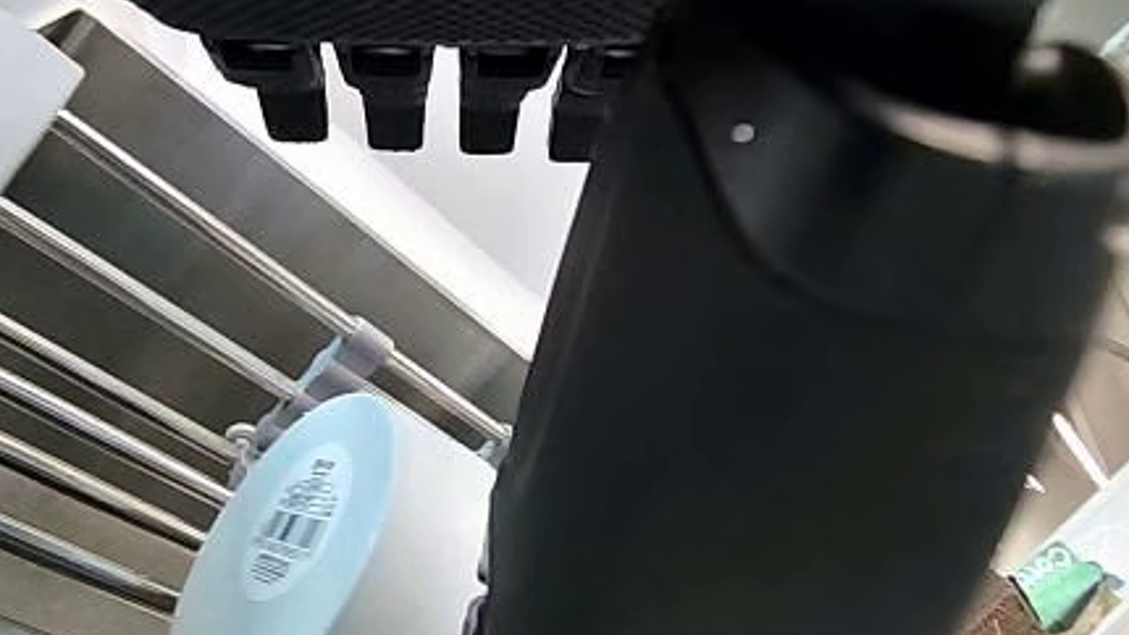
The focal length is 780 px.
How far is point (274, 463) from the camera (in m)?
0.208
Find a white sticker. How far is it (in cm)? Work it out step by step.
Position in the image: (295, 523)
Edge pixels: (253, 599), (336, 447)
Apparent size = sqrt((336 - 253)**2 + (599 - 447)**2) = 173 px
Physical size ~ 3.8 cm
Distance from the camera = focal length * physical size / apparent size = 780 * 3.8 / 173 = 17.1 cm
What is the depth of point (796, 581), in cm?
5.4
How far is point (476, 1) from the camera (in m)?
0.071
